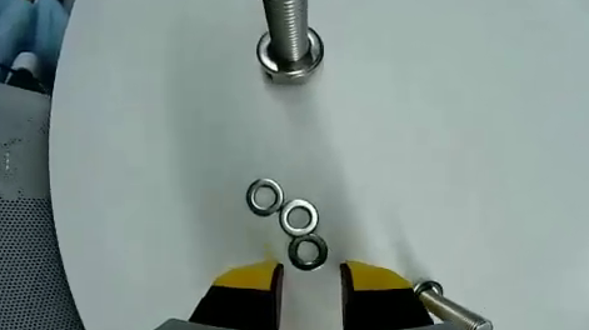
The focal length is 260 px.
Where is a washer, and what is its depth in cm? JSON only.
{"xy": [299, 204], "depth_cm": 13.0}
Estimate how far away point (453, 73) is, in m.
0.149
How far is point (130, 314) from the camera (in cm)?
11.3
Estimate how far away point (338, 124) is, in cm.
14.2
